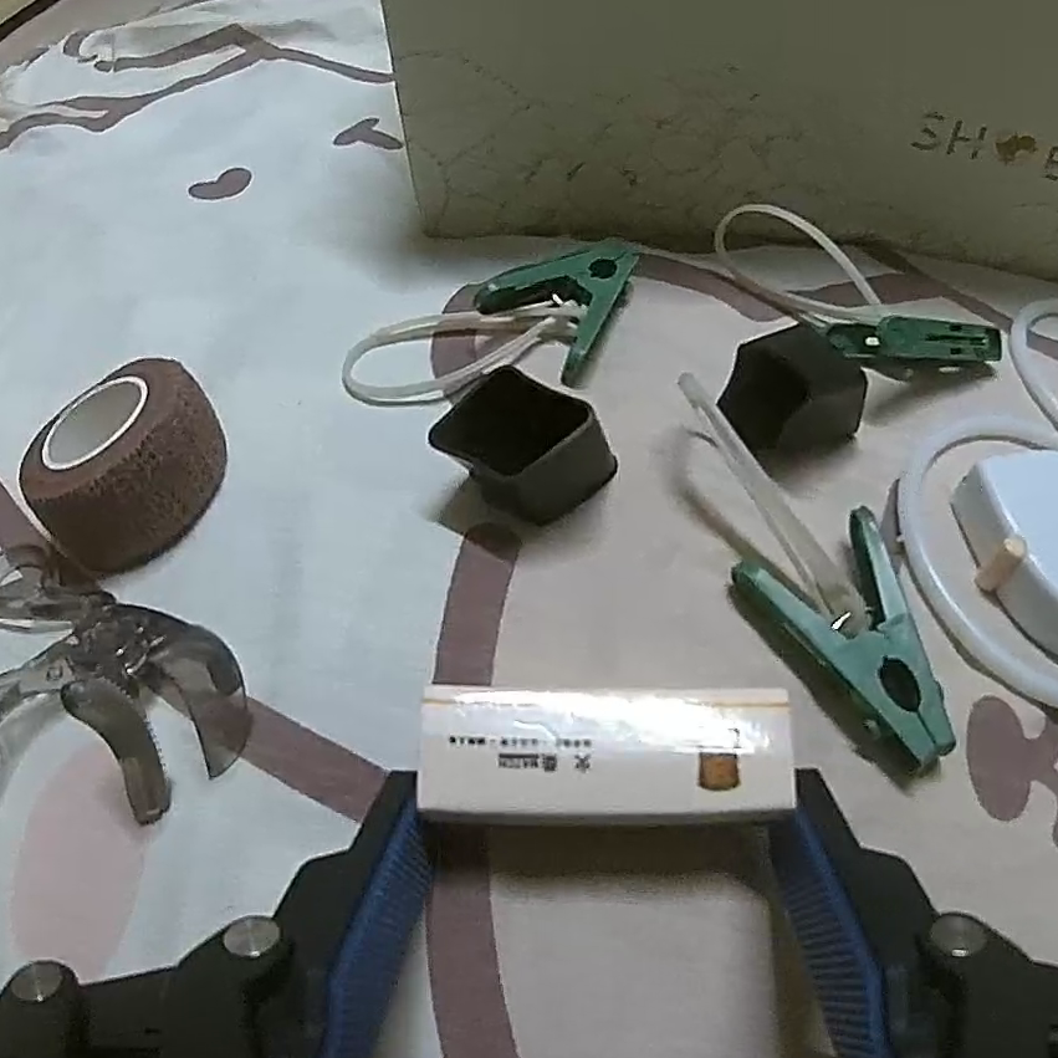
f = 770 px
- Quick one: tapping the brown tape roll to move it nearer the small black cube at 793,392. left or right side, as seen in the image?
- Left
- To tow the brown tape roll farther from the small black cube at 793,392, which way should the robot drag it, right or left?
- Left
